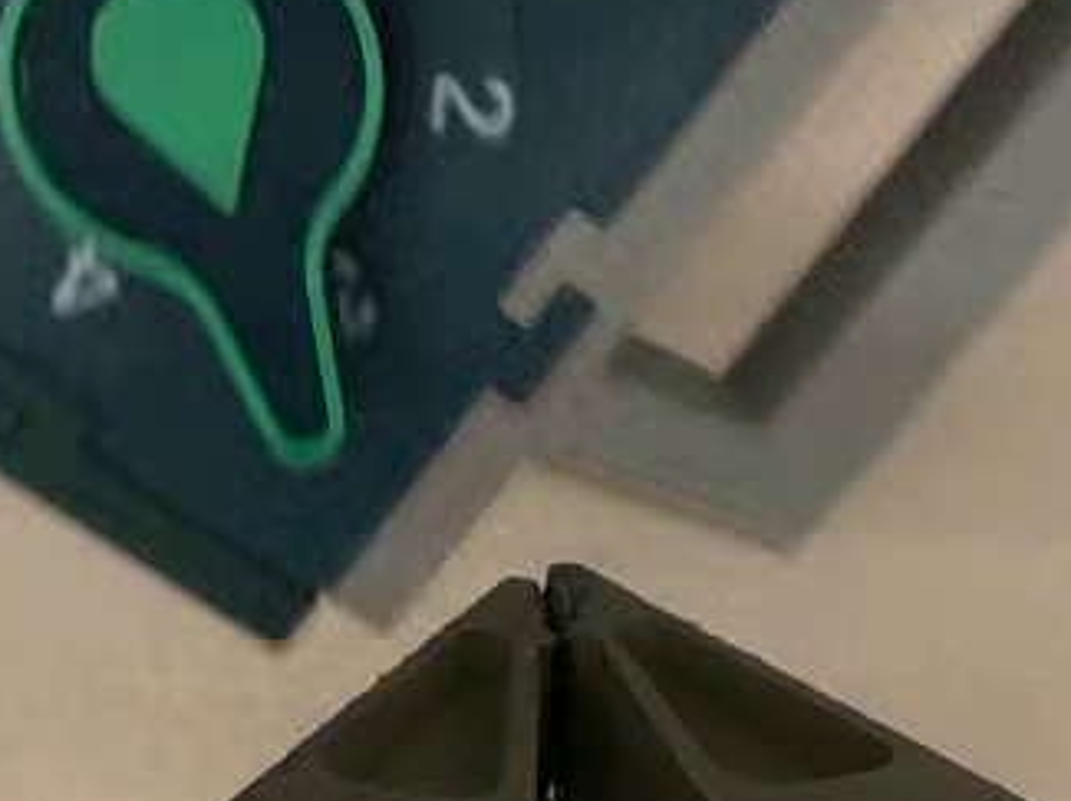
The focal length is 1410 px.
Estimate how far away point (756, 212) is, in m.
0.259
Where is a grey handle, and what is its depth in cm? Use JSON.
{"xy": [1023, 80], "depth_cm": 17.4}
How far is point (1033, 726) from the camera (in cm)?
29.0
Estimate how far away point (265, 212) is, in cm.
15.2
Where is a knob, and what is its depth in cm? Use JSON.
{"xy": [179, 80], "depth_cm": 14.7}
